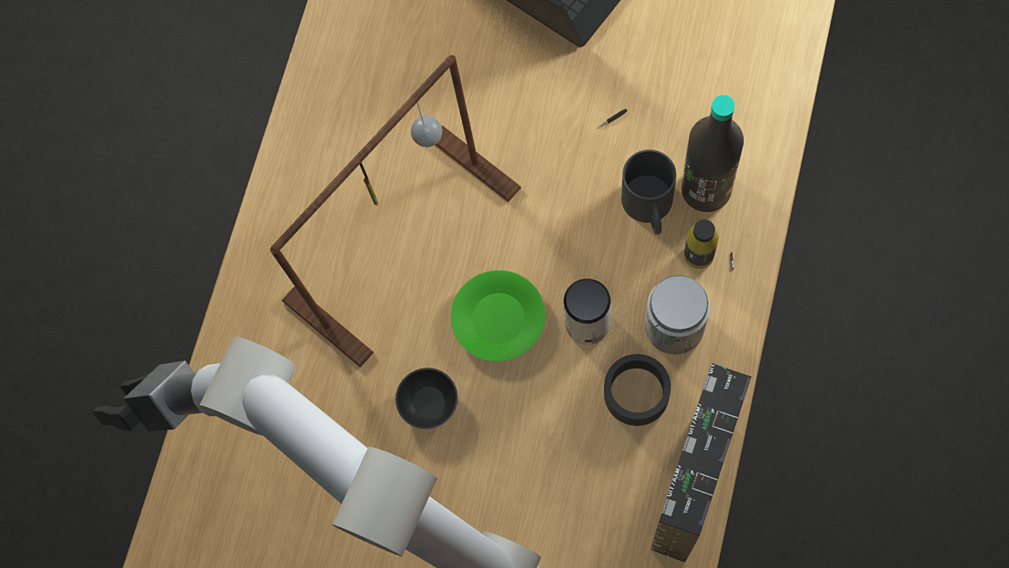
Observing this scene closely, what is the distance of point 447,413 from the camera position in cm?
202.5

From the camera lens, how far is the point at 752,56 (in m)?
2.176

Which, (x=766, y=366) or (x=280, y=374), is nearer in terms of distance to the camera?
(x=280, y=374)

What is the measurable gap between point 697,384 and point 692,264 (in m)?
0.179

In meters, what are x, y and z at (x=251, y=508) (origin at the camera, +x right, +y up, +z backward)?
(-0.365, -0.324, -2.015)

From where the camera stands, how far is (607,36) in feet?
7.225

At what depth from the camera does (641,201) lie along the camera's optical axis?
2024mm

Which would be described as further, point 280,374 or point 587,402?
point 587,402

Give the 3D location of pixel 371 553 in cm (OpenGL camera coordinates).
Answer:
(-18.9, -38.4, -198.4)

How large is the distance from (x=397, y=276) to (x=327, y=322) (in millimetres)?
130

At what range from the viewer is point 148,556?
200.4cm

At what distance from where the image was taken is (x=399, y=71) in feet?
7.242

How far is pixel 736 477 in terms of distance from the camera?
2615mm

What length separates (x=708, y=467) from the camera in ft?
5.558

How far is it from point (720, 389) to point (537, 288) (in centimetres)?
44.1

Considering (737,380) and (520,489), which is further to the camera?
(520,489)

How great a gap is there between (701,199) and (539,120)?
291mm
